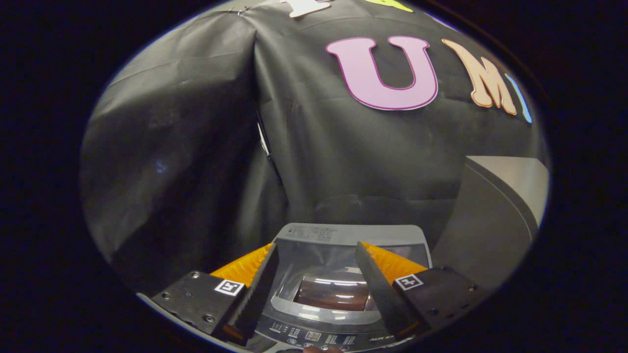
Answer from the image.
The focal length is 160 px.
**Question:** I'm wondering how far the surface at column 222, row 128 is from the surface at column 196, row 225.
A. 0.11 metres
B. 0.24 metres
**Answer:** B

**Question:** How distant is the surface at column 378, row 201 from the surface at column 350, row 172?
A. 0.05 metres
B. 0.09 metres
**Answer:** B

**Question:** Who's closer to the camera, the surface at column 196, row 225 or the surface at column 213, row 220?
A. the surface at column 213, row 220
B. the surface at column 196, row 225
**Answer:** B

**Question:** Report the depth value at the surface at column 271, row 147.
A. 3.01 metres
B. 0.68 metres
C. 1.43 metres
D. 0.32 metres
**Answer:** D

